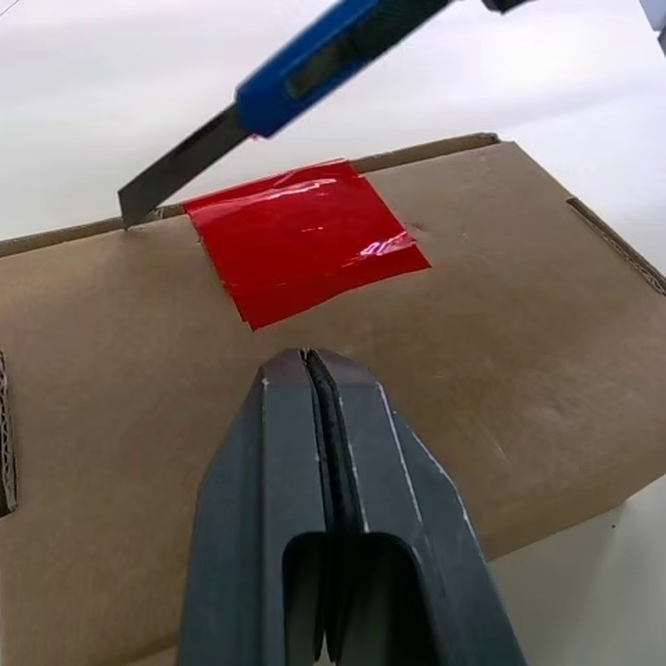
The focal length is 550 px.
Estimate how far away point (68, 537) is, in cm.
9.0
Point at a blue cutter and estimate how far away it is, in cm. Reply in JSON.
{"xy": [344, 47], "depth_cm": 10.3}
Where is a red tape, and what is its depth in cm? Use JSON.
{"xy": [303, 236], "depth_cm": 13.6}
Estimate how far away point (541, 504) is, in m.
0.09
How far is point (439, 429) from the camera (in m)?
0.10
